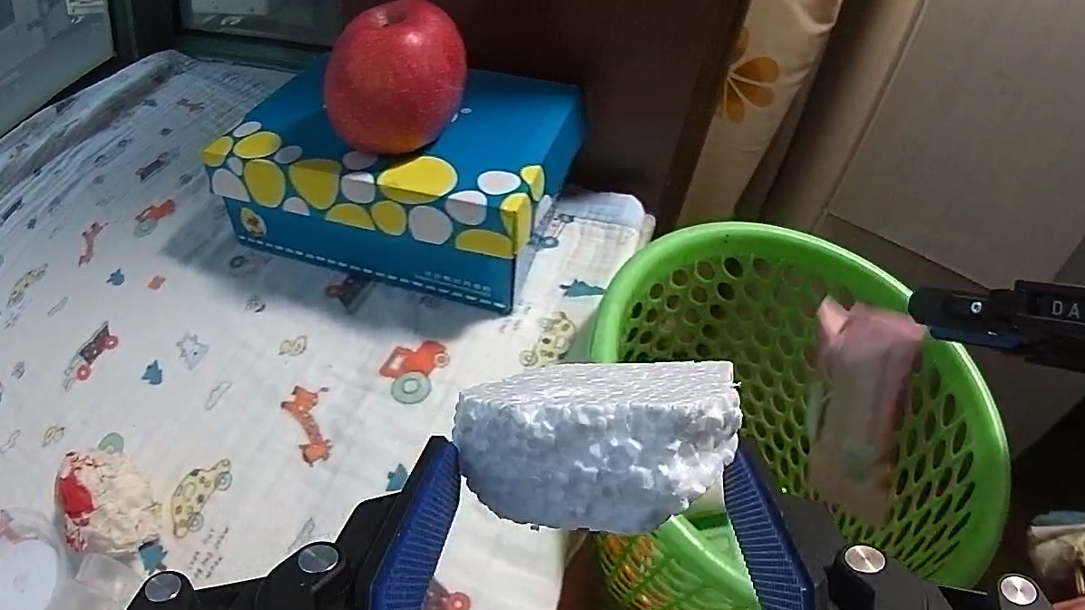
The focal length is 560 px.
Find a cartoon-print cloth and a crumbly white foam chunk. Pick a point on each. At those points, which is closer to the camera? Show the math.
Cartoon-print cloth: pixel (298, 401), depth ≈ 27.6 cm
Crumbly white foam chunk: pixel (601, 447), depth ≈ 9.9 cm
Depths: 9.9 < 27.6
Closer: crumbly white foam chunk
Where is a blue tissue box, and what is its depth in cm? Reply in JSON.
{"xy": [444, 221], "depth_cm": 28.6}
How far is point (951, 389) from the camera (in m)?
0.320
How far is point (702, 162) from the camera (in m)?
0.750
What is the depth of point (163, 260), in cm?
32.3
